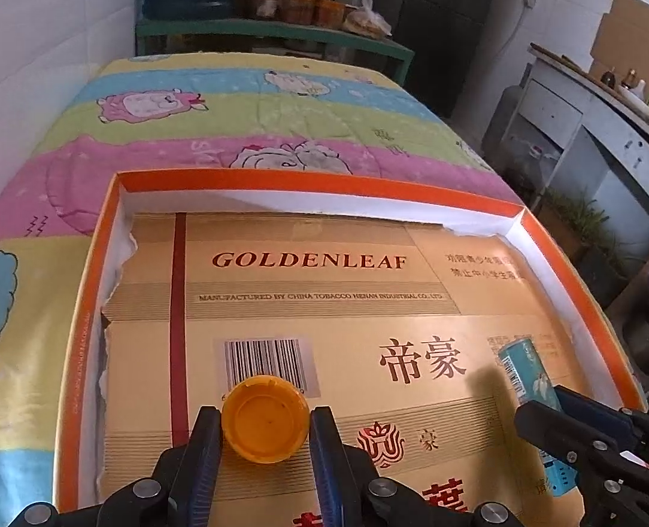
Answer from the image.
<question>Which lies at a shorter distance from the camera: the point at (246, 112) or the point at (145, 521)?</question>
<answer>The point at (145, 521)</answer>
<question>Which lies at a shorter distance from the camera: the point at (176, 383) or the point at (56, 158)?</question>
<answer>The point at (176, 383)</answer>
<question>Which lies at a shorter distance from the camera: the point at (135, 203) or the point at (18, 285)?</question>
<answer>The point at (18, 285)</answer>
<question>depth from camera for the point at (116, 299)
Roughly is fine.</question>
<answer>148 millimetres</answer>
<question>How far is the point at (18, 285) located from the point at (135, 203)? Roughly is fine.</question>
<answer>82 millimetres</answer>
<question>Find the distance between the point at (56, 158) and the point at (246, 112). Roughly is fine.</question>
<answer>189 millimetres</answer>
